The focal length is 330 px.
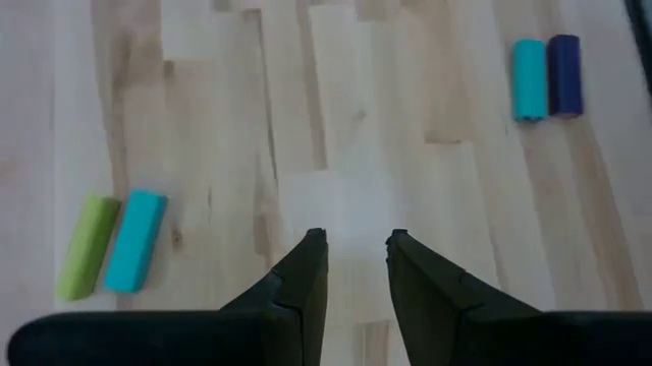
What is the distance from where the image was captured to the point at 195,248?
261 mm

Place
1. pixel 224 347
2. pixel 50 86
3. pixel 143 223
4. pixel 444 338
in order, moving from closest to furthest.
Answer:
pixel 224 347, pixel 444 338, pixel 143 223, pixel 50 86

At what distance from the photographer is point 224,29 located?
0.961 feet

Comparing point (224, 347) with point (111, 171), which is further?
point (111, 171)

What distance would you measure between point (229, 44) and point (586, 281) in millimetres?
374

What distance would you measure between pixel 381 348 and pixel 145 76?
0.982 ft

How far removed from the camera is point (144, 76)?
0.280 m

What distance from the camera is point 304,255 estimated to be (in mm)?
84

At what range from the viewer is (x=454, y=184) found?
0.939 feet

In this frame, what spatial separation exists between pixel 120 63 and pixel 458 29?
0.307 meters

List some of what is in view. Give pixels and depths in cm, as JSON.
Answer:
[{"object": "cyan block", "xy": [133, 241], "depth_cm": 24.4}, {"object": "yellow-green block", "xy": [88, 245], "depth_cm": 24.1}]

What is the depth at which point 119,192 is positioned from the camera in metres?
0.263

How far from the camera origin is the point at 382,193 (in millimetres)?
280

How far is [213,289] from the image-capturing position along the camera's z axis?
0.844 ft

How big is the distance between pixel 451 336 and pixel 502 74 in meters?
0.312

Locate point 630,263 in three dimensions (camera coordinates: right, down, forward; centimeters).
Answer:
(26.5, 6.8, 28.7)

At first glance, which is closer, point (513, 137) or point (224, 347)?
point (224, 347)

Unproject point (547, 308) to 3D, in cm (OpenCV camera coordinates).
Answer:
(18.5, 10.3, 27.5)
